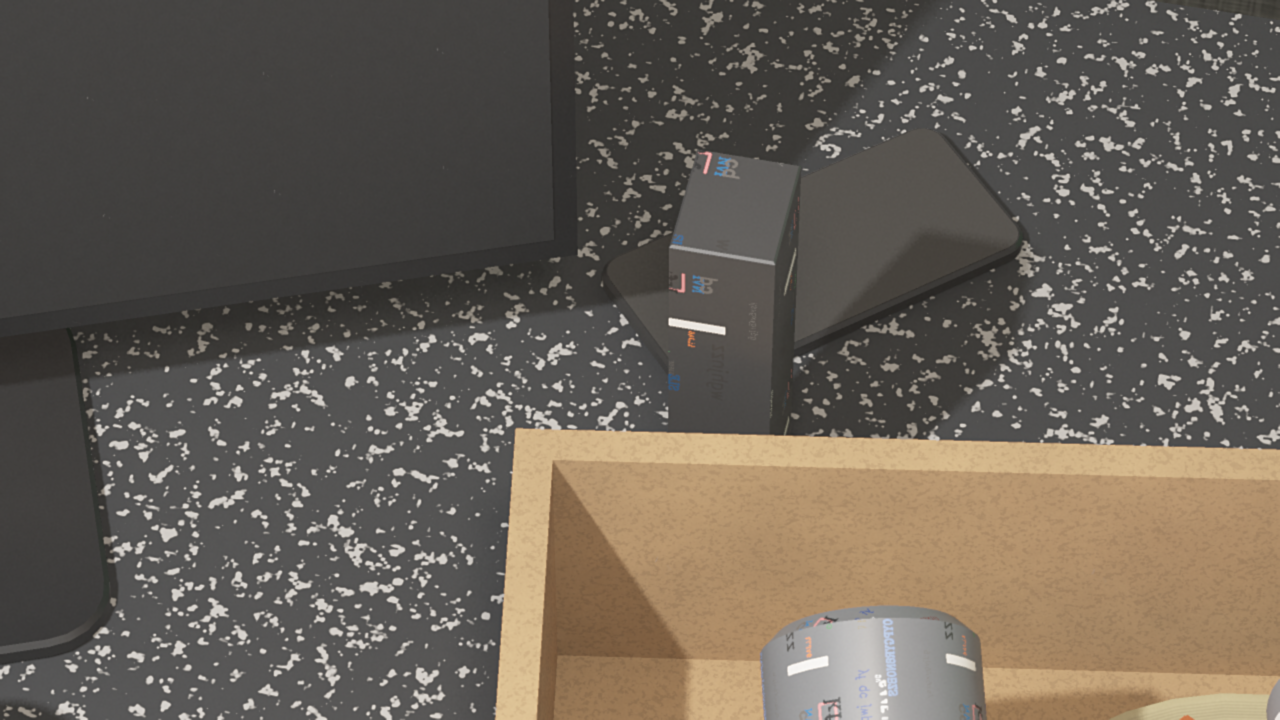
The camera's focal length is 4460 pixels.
[request] Determine the distance from the spot at [1, 663] to the box seen at [734, 298]. Use a full sentence.
[reply] In the real scene, the spot at [1, 663] and the box seen at [734, 298] are separated by 0.32 m, point to point.
[request] Say the depth of the box seen at [734, 298]. Use a full sentence.
[reply] In this image, the depth of the box seen at [734, 298] is roughly 1.55 m.
[request] Give me the range from the camera to the spot at [868, 294]. Use a full sentence.
[reply] Judging by eye, the spot at [868, 294] is 1.77 m from the camera.
[request] In the actual world, the spot at [554, 131] is how far from the spot at [907, 489]? Use a full sentence.
[reply] Measured in 3D, the distance from the spot at [554, 131] to the spot at [907, 489] is 0.18 m.
[request] Need depth of the spot at [819, 604] from the camera. Use a full sentence.
[reply] The camera sees the spot at [819, 604] at a depth of 1.63 m.
[request] the depth at the spot at [238, 271]? Use a full sentence.
[reply] The camera is separated from the spot at [238, 271] by 1.64 m.
[request] Please report the distance between the lens and the spot at [907, 489]. Use a full sentence.
[reply] Looking through the camera, the spot at [907, 489] is about 1.58 m away.
